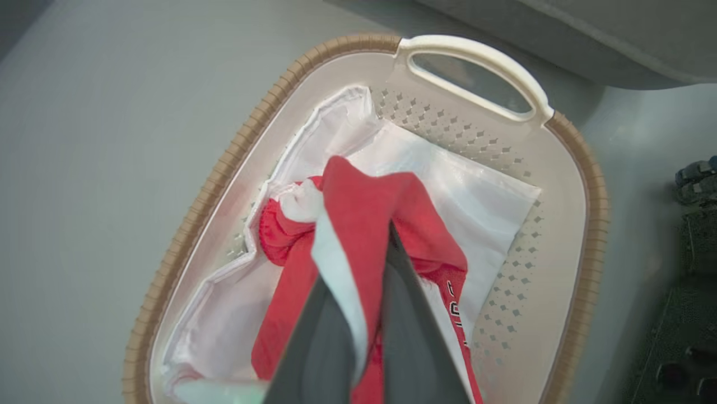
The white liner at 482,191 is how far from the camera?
Approximately 24.5 centimetres.
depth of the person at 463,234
Person not visible.
